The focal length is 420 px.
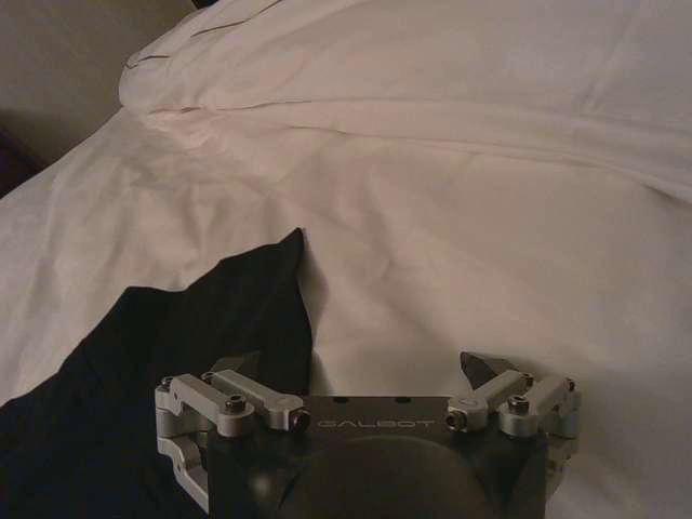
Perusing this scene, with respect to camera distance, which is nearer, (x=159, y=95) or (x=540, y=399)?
(x=540, y=399)

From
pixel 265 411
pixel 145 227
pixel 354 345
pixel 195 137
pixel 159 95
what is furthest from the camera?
pixel 159 95

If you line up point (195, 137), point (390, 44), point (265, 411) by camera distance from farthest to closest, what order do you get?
point (195, 137) > point (390, 44) > point (265, 411)

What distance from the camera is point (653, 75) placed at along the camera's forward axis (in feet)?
0.68

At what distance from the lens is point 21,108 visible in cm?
269.1

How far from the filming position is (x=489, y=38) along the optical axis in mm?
266

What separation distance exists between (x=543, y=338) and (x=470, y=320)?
0.04 metres

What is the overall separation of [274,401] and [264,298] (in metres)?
0.18

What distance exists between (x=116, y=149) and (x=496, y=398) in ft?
2.93

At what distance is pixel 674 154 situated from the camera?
19.8cm

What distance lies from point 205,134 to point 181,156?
0.180 ft

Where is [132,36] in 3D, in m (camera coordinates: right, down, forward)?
(-1.441, -1.569, 2.886)

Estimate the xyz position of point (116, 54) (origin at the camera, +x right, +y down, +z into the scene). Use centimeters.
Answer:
(-154.5, -143.6, 287.2)

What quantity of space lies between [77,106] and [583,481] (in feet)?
11.43

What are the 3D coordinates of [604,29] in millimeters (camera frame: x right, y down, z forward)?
(142, -126, 226)

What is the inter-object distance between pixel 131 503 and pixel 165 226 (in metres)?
0.32

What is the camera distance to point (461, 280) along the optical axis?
233 millimetres

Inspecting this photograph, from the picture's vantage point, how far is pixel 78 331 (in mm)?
433

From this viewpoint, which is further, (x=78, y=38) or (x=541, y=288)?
(x=78, y=38)

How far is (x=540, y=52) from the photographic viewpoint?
243 millimetres

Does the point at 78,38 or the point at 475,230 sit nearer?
the point at 475,230

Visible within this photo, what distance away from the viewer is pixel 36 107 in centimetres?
273.1

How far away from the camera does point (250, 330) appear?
286 mm
